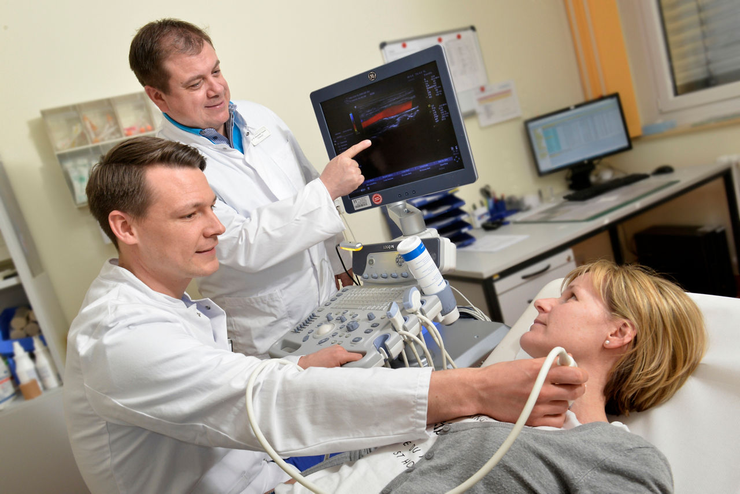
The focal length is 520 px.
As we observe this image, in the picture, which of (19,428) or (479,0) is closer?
(19,428)

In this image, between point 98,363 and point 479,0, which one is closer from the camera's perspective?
point 98,363

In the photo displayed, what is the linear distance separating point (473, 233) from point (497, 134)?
24.7 inches

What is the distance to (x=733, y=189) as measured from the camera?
2.68 meters

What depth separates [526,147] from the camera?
3.04 metres

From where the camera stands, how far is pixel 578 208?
258cm

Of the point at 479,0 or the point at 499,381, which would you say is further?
the point at 479,0

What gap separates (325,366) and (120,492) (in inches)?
18.7

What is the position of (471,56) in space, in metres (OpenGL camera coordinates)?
(0.55, 1.03, -2.81)

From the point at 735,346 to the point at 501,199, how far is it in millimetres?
1901

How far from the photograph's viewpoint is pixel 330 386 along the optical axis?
2.92ft

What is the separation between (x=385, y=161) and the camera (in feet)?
4.77

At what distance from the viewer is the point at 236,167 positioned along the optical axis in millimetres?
1624

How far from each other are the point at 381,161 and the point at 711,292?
221cm

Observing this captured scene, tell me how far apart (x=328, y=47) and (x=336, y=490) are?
2069mm

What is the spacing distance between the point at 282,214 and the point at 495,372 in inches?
29.5

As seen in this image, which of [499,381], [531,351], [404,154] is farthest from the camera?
[404,154]

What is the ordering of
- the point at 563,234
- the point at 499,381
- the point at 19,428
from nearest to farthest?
1. the point at 499,381
2. the point at 19,428
3. the point at 563,234

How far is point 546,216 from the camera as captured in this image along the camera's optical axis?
2.61 meters

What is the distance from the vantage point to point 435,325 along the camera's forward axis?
1.30 meters

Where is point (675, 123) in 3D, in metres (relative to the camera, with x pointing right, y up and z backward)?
(1.75, 0.71, -2.98)

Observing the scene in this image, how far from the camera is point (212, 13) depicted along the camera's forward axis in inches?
85.9

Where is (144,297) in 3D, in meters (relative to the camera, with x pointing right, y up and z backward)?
(-0.46, -0.10, -1.07)
